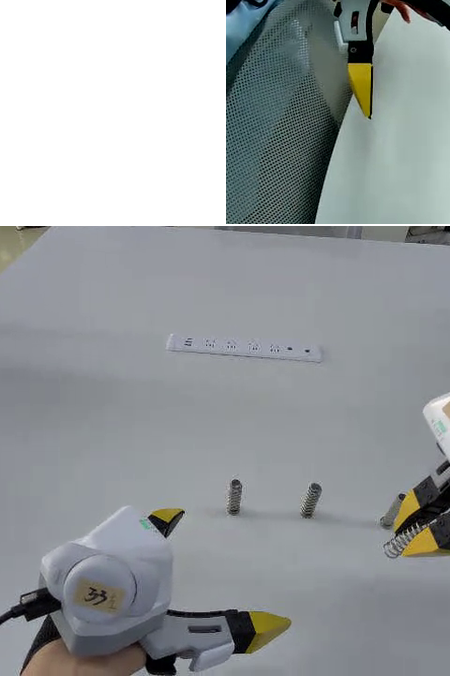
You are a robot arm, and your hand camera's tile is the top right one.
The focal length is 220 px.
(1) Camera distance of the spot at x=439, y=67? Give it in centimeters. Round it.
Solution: 28 cm
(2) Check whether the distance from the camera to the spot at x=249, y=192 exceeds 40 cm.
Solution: No
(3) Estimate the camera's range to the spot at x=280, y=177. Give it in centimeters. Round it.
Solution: 27 cm
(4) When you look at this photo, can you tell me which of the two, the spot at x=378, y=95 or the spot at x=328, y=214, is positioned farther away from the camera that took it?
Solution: The spot at x=378, y=95
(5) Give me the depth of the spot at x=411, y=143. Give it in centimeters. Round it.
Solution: 24 cm
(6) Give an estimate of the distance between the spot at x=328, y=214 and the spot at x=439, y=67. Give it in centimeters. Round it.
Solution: 25 cm
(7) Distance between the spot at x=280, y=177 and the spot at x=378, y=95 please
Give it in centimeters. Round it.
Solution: 17 cm
